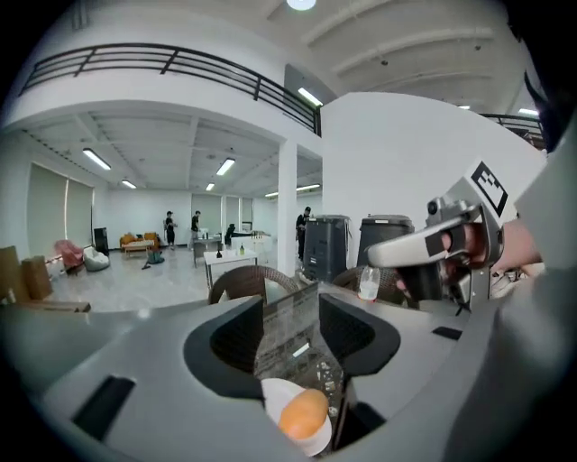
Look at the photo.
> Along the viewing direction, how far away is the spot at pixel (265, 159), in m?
3.21 m
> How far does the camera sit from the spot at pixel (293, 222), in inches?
85 in
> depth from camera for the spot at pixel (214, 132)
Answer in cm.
192 cm
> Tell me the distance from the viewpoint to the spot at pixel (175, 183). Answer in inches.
164 in
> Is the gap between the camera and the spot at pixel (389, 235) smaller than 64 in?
yes
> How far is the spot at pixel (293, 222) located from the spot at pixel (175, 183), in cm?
513 cm
